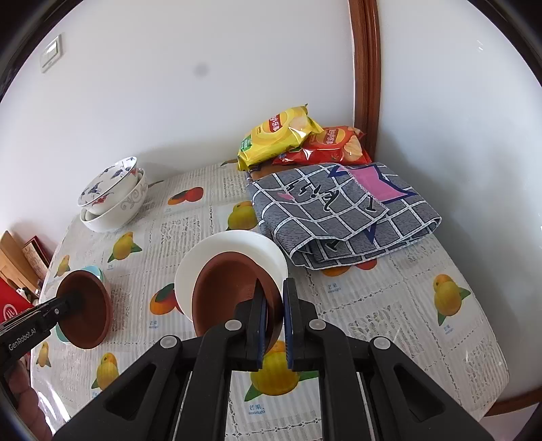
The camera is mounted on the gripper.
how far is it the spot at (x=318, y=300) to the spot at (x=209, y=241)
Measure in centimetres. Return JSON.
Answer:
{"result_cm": 15.0}
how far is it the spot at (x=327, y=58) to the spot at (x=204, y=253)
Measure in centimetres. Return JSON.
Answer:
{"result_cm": 54.1}
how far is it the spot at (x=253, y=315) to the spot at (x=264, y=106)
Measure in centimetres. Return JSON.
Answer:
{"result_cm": 50.5}
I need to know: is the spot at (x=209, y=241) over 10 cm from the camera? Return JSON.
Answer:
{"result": true}
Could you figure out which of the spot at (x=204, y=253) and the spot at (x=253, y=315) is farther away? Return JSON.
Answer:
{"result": "spot at (x=204, y=253)"}
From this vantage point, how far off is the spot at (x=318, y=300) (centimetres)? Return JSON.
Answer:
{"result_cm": 23.9}
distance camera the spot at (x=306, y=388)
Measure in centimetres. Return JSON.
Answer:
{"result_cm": 16.9}
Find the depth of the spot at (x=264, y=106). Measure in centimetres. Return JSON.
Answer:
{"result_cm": 45.4}
